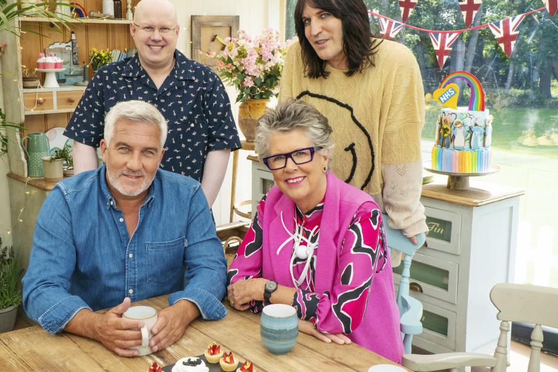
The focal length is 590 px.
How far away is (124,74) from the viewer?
7.28 feet

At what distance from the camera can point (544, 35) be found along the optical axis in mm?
3196

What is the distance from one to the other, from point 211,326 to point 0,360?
52 centimetres

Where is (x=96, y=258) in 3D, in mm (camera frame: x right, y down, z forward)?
(-529, 209, 1690)

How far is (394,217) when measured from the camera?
1.99 m

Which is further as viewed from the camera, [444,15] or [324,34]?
[444,15]

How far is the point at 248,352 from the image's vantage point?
1.43 metres

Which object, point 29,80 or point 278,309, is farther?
point 29,80

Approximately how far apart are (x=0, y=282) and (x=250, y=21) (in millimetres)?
2639

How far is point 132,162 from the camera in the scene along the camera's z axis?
5.43 ft

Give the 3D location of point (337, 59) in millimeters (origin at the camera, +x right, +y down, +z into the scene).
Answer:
(191, -419, 1952)

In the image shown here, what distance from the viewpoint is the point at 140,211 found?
1.73 m

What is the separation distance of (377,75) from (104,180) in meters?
0.92

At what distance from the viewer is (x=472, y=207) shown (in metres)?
2.85

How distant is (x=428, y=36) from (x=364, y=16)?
1907 millimetres

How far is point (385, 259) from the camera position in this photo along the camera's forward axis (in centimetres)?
168

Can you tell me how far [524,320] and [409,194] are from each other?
0.56 metres

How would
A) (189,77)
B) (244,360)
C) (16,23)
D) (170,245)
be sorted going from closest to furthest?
(244,360) < (170,245) < (189,77) < (16,23)

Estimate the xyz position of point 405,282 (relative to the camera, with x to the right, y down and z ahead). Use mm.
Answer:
(453, 347, 2177)

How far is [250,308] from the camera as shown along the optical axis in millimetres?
1689

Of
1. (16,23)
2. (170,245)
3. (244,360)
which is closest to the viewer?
(244,360)

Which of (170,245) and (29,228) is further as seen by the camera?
(29,228)

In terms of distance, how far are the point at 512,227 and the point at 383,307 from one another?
173cm
